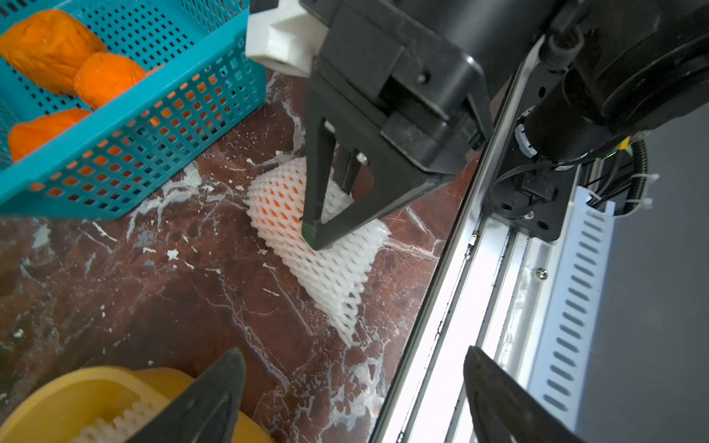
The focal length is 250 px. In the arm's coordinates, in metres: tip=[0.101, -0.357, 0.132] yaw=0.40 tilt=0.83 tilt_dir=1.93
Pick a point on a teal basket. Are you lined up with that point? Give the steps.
Teal basket: pixel (102, 167)
Going straight down, the gripper lands at: (346, 339)
Offset right in the picture ≈ -0.175 m
Offset up in the picture ≈ 0.109 m
Picture right, in the arm's axes = (cos(yaw), sin(yaw)) = (cos(0.40), sin(0.40)) = (0.921, 0.389)
Picture up, in the arm's axes = (-sin(yaw), cos(yaw)) = (-0.389, 0.921)
Move = offset right × picture right + offset up × picture up = -0.175 × (0.921, 0.389) + 0.109 × (-0.389, 0.921) = (-0.204, 0.032) m
New position = tip + move = (0.101, -0.357) + (-0.204, 0.032) = (-0.103, -0.325) m
Distance to move = √((-0.204)² + 0.032²) = 0.206 m
Lined up (within 0.02 m)? 0.206 ≥ 0.02, so no
